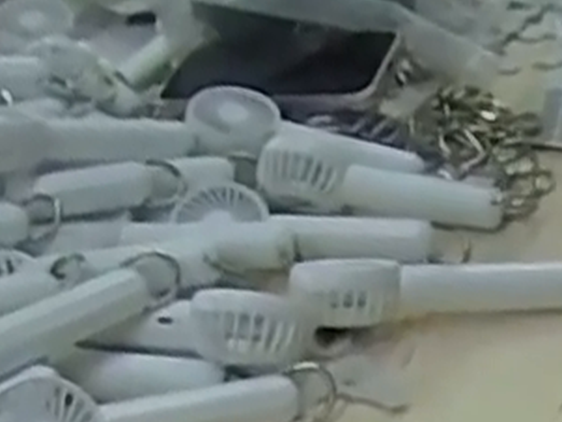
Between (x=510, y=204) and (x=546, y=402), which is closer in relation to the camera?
(x=546, y=402)

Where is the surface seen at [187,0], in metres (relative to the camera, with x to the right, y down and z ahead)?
(-0.067, -0.151, 0.844)

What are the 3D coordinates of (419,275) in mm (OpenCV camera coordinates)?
(70, 33, 595)

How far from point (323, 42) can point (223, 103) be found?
0.386 feet

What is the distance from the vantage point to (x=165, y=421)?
52.9 cm

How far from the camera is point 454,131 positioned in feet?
2.479

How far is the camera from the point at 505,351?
0.581 m

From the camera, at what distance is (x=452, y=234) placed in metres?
0.664

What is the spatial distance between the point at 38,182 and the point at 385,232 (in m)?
0.192

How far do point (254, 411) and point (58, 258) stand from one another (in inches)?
5.21

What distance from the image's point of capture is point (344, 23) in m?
0.792

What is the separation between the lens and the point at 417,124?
74.9 centimetres

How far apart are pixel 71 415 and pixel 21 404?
0.022m

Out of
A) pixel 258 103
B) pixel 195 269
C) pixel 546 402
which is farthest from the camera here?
pixel 258 103

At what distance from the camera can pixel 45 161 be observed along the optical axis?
0.662 metres

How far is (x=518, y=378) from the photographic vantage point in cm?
56.5

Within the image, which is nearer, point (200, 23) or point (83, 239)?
point (83, 239)

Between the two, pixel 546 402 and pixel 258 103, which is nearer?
pixel 546 402

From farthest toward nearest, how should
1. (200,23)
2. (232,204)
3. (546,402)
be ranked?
(200,23), (232,204), (546,402)

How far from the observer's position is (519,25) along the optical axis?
0.902 meters

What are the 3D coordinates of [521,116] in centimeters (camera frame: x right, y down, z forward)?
(16.1, -6.3, 77.5)

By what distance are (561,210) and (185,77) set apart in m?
0.308

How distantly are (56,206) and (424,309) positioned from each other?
8.00 inches
